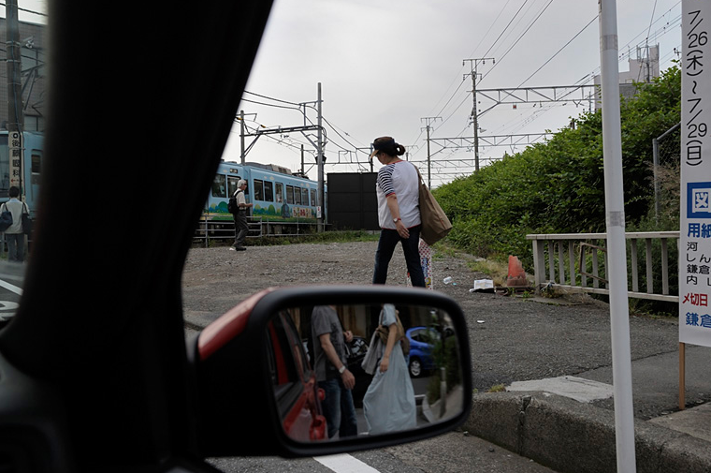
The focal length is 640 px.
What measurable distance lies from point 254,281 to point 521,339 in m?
4.78

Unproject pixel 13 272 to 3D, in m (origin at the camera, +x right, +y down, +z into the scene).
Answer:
(-0.65, 0.07, 1.20)

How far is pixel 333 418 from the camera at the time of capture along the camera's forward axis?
1187 millimetres

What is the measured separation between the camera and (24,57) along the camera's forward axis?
103 cm

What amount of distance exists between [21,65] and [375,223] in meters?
33.0

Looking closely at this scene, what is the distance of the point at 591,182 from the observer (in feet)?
41.4

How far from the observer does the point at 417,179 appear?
21.2ft

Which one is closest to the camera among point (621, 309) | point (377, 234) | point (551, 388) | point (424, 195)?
point (621, 309)

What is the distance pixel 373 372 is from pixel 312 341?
0.17 m

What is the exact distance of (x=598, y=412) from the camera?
3.41 m

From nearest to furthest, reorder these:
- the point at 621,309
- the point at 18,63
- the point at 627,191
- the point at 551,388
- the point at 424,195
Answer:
1. the point at 18,63
2. the point at 621,309
3. the point at 551,388
4. the point at 424,195
5. the point at 627,191

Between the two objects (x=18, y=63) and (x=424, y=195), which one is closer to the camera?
(x=18, y=63)

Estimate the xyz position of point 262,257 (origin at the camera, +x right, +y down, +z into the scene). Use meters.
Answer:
(-2.15, 0.47, 14.69)

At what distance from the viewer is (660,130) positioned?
11907 mm

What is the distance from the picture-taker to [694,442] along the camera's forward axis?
2.98 meters

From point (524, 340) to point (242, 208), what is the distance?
36.5 feet

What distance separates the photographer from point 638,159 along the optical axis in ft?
39.7

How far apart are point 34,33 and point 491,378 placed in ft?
13.9

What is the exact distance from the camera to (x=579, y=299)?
28.0 feet

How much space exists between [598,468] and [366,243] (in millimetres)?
19086

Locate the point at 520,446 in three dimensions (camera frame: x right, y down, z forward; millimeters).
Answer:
(908, 1150, 3585)

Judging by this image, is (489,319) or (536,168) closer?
(489,319)

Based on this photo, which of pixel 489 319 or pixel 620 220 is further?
pixel 489 319
